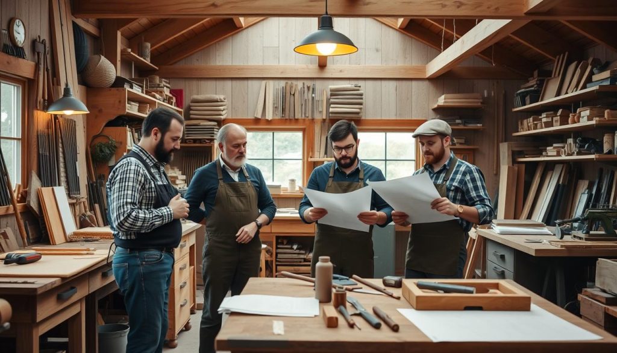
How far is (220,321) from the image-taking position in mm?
3354

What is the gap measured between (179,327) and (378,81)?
13.9ft

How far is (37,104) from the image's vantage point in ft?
13.1

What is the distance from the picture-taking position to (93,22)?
5191mm

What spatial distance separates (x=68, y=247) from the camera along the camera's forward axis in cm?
372

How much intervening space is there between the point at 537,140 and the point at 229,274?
502cm

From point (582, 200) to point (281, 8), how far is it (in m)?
3.62

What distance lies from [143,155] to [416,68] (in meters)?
5.17

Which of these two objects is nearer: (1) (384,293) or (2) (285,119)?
(1) (384,293)

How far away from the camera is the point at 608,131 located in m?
5.34

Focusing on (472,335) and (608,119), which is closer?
(472,335)

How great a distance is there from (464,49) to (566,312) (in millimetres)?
4054

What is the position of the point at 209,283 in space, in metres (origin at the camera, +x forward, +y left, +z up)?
(3.38, 0.64, -0.69)

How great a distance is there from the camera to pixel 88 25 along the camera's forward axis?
505 cm

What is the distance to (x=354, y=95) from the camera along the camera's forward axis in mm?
6977

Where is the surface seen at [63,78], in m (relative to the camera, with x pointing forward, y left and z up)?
(4.36, 2.03, 0.81)

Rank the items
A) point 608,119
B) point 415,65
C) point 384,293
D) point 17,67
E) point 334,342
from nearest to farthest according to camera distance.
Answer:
point 334,342, point 384,293, point 17,67, point 608,119, point 415,65

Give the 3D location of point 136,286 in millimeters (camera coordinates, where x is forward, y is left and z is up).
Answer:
(2697, 881, -564)

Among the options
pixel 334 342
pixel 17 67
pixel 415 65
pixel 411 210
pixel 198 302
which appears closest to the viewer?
pixel 334 342

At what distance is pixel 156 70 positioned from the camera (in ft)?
23.5

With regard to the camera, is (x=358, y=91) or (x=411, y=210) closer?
(x=411, y=210)

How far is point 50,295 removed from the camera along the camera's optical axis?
2.72 meters

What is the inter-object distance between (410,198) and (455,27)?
4366 millimetres
